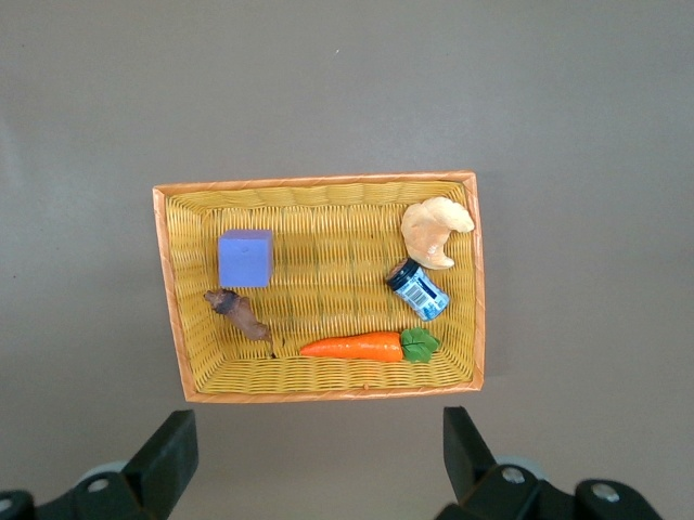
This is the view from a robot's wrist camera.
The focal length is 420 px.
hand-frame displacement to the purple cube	Left 4 in, up 1 in and forward 14 in.
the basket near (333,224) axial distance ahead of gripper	16 in.
